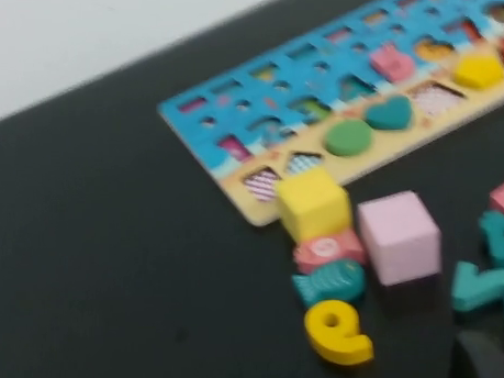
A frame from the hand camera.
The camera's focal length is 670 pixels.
Input: So how far away from us is the yellow cube at (312, 204) in this picture? A rough figure will do.
Output: 0.41 meters.
Input: The pink cube at (400, 236) — how wide is it in reality? A rough figure will do.
Output: 0.04 meters.
Input: How far away from the viewer does the pink cube at (400, 236) sit? A rough figure will do.
Output: 0.37 meters.
